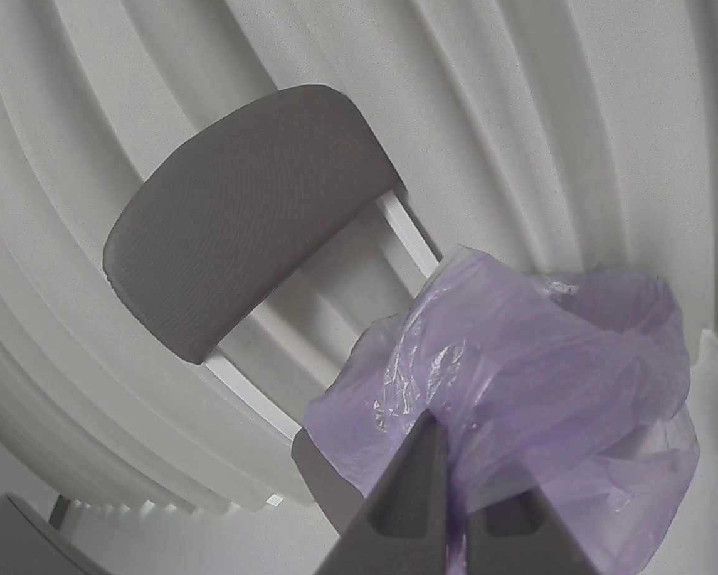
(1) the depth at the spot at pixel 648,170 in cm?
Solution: 30.2 cm
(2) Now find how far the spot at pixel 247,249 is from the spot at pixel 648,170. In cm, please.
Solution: 53.9 cm
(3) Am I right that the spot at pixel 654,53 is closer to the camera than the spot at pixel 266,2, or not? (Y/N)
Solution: Y
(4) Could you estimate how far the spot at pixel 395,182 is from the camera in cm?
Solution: 46.8 cm
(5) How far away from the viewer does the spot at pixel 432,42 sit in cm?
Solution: 29.9 cm
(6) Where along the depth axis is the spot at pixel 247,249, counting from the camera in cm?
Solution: 40.3 cm
